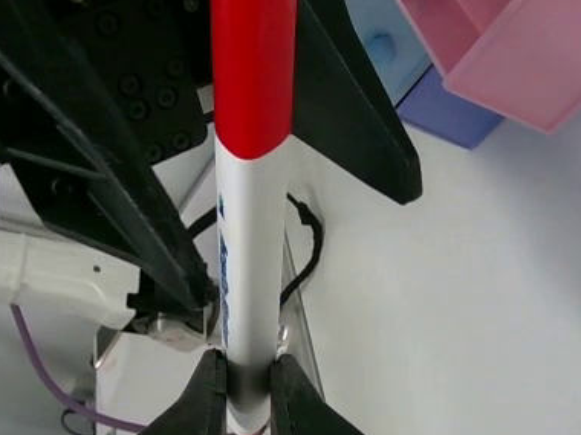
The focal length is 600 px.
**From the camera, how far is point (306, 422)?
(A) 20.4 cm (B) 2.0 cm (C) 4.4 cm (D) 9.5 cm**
D

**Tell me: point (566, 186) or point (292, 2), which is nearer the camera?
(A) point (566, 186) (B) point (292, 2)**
B

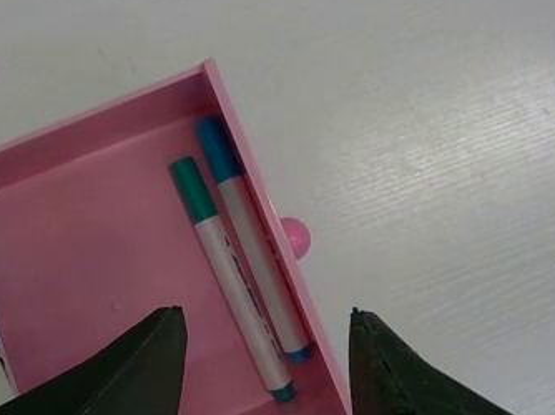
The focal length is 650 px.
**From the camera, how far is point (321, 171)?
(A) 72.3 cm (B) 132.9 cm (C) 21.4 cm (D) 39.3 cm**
D

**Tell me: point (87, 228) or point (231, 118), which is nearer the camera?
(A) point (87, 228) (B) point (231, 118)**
B

